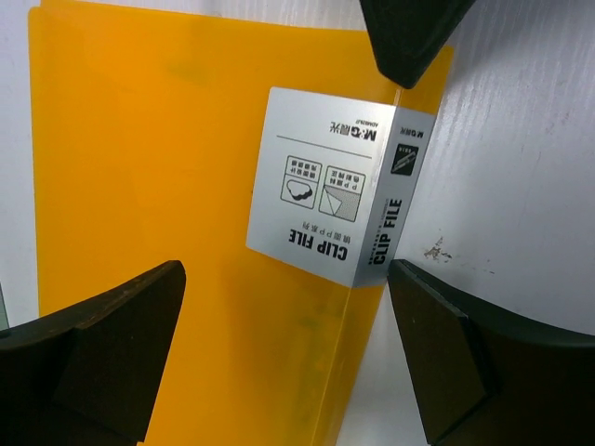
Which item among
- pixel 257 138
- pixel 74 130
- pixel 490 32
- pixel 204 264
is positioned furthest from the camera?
pixel 74 130

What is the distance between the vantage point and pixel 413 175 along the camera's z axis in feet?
0.433

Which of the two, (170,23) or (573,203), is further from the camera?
(170,23)

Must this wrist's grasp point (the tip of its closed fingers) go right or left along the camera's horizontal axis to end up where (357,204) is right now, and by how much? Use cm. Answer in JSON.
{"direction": "right", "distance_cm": 2.6}

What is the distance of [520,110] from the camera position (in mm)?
117

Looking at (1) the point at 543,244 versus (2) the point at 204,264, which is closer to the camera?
(1) the point at 543,244

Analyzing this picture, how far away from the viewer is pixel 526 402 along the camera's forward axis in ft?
0.202

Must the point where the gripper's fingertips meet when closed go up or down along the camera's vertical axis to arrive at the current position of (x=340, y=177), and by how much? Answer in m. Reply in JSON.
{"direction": "up", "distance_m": 0.034}

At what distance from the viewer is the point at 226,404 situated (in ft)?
0.638

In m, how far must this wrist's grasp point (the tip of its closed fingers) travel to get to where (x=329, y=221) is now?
0.031

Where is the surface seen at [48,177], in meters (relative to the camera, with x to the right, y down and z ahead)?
(-0.162, -0.033, 0.232)

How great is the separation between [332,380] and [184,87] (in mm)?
150

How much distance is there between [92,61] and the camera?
0.195 m

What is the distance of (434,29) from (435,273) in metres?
0.085

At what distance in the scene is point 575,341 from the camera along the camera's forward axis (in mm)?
61

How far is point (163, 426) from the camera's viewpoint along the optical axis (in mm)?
225

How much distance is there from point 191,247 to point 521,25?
0.162m

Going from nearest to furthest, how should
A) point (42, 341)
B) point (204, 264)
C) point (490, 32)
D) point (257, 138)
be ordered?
1. point (42, 341)
2. point (490, 32)
3. point (257, 138)
4. point (204, 264)

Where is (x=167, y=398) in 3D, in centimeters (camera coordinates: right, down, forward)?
(-7.9, 10.2, 21.5)

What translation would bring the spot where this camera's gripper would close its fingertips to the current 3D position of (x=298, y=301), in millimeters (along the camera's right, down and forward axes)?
(5, 16, 12)

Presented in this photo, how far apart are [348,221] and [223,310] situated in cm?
8.9

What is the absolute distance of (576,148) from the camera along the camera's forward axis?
0.113 m

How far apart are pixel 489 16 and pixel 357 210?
0.246 feet

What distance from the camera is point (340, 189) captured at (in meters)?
0.126

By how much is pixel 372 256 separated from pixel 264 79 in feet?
0.281

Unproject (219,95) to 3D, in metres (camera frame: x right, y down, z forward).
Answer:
(-0.036, -0.060, 0.162)

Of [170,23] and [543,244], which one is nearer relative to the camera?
[543,244]
